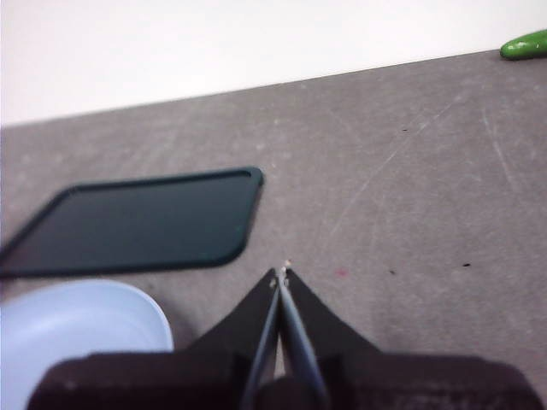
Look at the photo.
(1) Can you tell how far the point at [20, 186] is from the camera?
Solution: About 55.7 centimetres
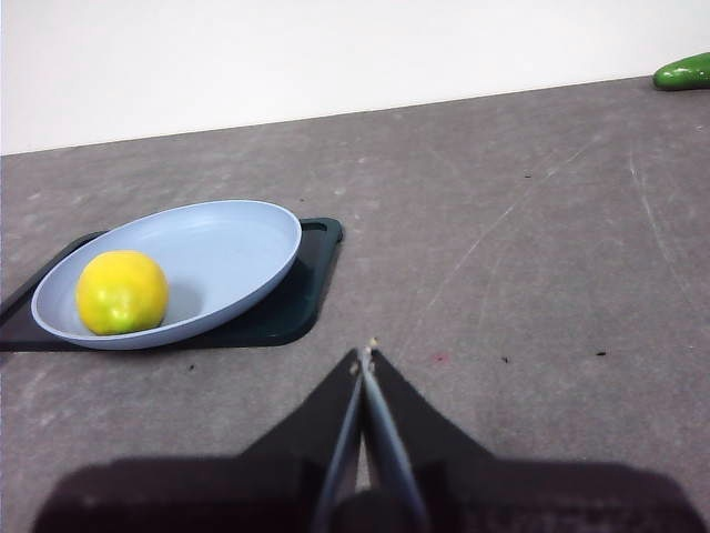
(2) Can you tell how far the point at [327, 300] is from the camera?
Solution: About 36.7 centimetres
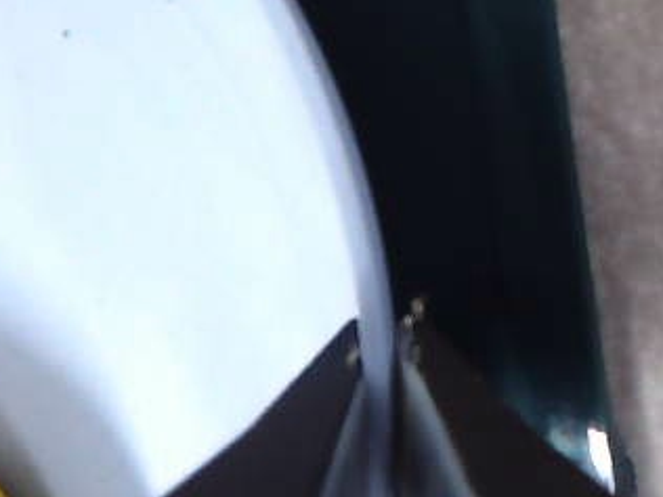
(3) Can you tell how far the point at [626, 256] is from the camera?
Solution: About 13.6 centimetres
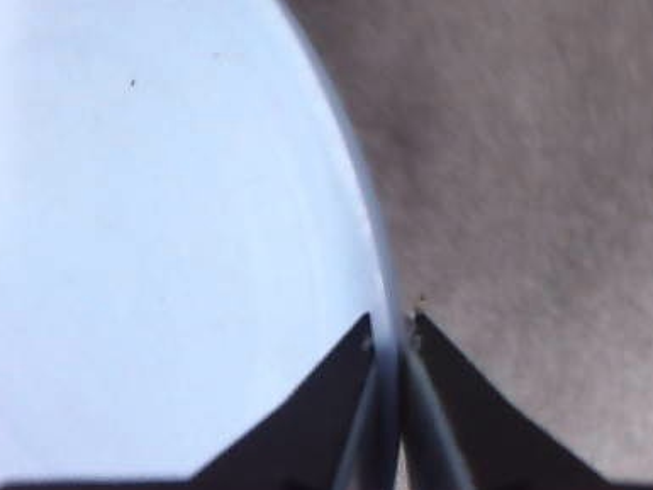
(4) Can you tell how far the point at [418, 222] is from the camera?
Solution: About 26.5 centimetres
